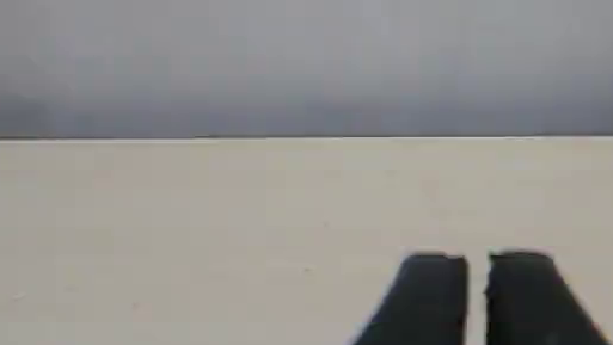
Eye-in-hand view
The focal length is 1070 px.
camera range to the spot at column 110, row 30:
71.3 centimeters
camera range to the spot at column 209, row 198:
62.5 centimeters
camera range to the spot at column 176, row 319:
51.6 centimeters
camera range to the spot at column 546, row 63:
69.6 centimeters
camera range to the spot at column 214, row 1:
69.9 centimeters
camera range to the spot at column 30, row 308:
53.0 centimeters
